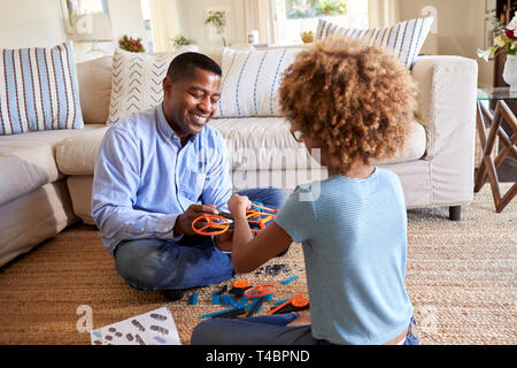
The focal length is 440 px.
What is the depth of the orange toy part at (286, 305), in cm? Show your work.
Opposite edges: (267, 312), (309, 304)
Actual size ≈ 13.8 cm
Size in the image = √((309 - 267)² + (312 - 304)²) = 43 px
Depth = focal length · actual size / size in the image = 440 · 13.8 / 43 = 141.2 cm
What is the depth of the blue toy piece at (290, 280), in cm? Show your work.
Opposite edges: (281, 283), (298, 276)
Actual size ≈ 6.9 cm
Size in the image = √((298 - 281)² + (283 - 276)²) = 18 px
Depth = focal length · actual size / size in the image = 440 · 6.9 / 18 = 168.7 cm
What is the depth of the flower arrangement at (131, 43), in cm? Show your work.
Opposite edges: (118, 42), (145, 49)
Actual size ≈ 34.9 cm
Size in the image = √((145 - 118)² + (49 - 42)²) = 28 px
Depth = focal length · actual size / size in the image = 440 · 34.9 / 28 = 548.4 cm
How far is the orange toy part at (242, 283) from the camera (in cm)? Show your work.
Opposite edges: (232, 284), (250, 284)
Actual size ≈ 6.5 cm
Size in the image = 250 - 232 = 18 px
Depth = focal length · actual size / size in the image = 440 · 6.5 / 18 = 158.9 cm
